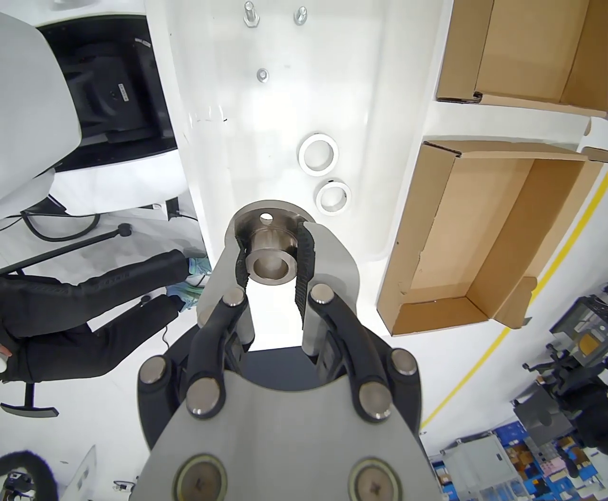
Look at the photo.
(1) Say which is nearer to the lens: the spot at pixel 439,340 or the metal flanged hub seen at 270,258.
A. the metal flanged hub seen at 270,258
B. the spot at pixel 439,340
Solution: A
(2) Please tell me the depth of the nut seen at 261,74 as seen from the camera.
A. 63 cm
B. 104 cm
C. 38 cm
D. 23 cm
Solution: D
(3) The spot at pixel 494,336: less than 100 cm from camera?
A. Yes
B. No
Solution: B
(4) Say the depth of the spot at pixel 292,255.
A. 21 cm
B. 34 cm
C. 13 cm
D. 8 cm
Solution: C
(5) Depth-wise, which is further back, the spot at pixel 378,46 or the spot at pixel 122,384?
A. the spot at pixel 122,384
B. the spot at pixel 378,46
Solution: A
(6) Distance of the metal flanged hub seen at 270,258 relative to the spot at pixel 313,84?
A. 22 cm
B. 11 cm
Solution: A
